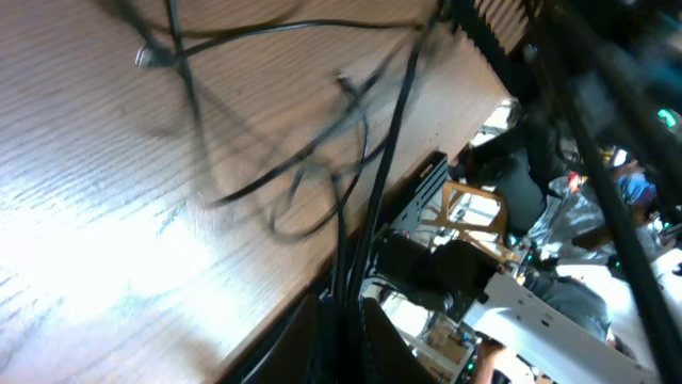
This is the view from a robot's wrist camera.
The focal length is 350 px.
Guess how far point 29,53 is from the lens. Reply in plain English.
17 centimeters from the camera.
Which is nearer to us in this shot, point 435,51 or point 304,70? Reply in plain English.
Point 304,70.
Which is further into the scene, point 354,125 or point 187,181? Reply in plain English.
Farther: point 354,125
Of point 225,339 and point 350,164, which sits deeper in the scene? Reply in plain English.
Probably point 350,164.
